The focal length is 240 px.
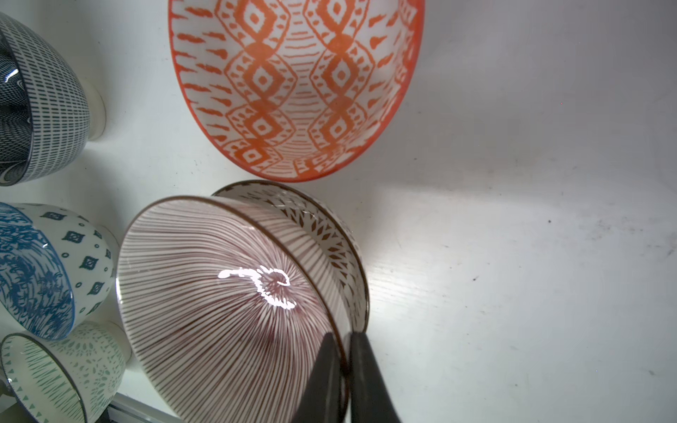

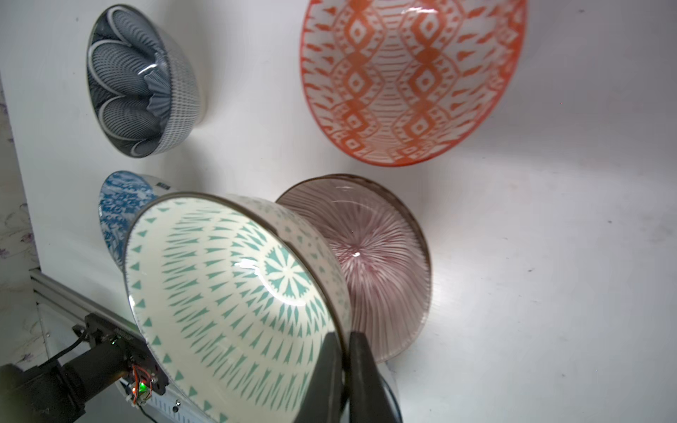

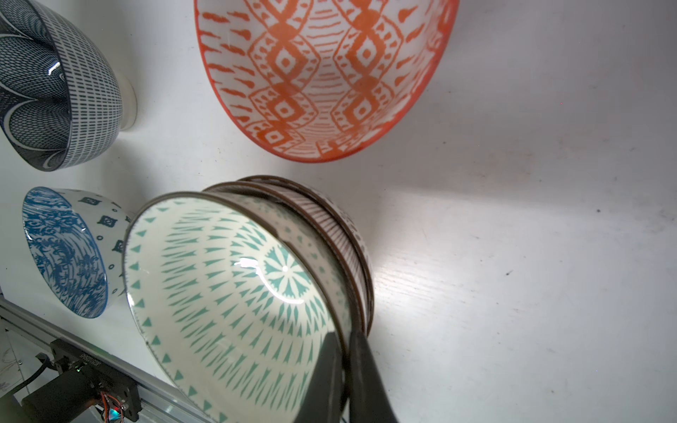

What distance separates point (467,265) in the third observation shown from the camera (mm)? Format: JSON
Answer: {"answer_mm": 151}
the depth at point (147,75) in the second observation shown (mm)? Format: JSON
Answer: {"answer_mm": 239}
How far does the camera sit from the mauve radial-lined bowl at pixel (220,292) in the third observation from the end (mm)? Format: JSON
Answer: {"answer_mm": 136}
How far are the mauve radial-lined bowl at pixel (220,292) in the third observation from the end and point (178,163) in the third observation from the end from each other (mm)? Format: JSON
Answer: {"answer_mm": 118}
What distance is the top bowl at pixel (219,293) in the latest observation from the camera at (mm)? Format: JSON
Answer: {"answer_mm": 141}
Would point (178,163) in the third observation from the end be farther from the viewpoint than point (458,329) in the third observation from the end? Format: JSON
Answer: {"answer": true}
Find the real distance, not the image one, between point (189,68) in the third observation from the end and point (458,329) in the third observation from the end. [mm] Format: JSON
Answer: {"answer_mm": 221}
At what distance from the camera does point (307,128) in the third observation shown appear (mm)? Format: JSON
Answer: {"answer_mm": 132}
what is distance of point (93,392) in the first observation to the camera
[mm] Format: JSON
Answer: {"answer_mm": 221}
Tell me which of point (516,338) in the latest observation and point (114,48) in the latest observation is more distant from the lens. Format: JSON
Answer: {"answer": "point (114,48) in the latest observation"}
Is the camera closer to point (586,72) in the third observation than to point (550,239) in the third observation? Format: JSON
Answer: {"answer": true}
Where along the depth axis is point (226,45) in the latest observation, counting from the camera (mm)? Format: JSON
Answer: {"answer_mm": 120}
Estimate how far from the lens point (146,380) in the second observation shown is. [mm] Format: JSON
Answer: {"answer_mm": 376}
